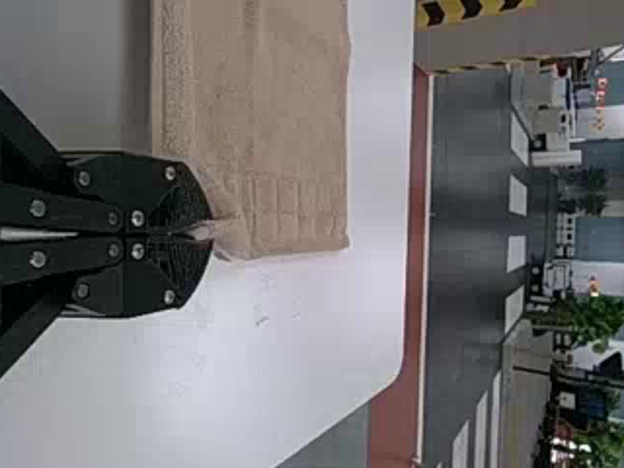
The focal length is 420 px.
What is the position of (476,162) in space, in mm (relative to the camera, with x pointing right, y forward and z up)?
(1777, 4409, 768)

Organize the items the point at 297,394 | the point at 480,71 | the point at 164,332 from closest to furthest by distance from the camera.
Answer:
the point at 164,332, the point at 297,394, the point at 480,71

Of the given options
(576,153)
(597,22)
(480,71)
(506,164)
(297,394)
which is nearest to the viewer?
(297,394)

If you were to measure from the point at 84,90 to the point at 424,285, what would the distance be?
9.967ft

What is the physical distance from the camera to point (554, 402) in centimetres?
1126.0

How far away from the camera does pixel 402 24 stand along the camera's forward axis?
0.599 metres

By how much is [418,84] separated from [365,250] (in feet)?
8.628

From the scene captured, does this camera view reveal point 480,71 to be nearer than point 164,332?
No

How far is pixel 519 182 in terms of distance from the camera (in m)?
6.780

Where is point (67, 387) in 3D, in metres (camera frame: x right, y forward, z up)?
(-0.147, 0.271, -0.093)

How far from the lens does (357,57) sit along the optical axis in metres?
0.508

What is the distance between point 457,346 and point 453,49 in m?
2.712

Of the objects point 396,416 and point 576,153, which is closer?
point 396,416

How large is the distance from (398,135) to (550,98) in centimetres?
688.4

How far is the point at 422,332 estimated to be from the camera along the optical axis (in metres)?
3.116

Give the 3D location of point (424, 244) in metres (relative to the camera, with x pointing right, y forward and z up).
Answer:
(0.835, 3.085, -0.080)

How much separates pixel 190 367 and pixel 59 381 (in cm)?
9.1

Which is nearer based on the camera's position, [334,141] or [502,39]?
[334,141]

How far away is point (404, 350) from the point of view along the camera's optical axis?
287.4cm

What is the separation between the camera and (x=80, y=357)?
275 millimetres

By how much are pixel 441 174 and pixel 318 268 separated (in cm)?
318.4

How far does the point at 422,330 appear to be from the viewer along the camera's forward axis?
3117 mm

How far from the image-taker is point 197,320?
1.116ft
